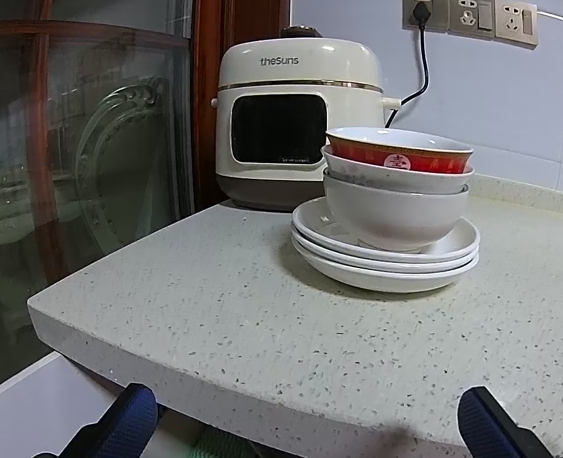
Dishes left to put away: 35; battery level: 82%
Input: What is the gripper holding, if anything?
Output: Nothing
Input: Tell which is farther away: the point at (140,401) or the red-patterned bowl at pixel (398,151).
Output: red-patterned bowl at pixel (398,151)
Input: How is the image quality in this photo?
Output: The picture is bright and fairly clear, though fine details look a little soft.
Input: Next, the distance between the point at (422,319) and the speckled counter at pixel (371,336). In metres, please. Just the number.
Output: 0.041
Input: Quick one: depth of the cream rice cooker at pixel (298,119) (metres)? Just the number.
Output: 0.381
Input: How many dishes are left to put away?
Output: There are 35 dishes left to put away.
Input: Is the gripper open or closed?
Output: Open, fingers wide apart
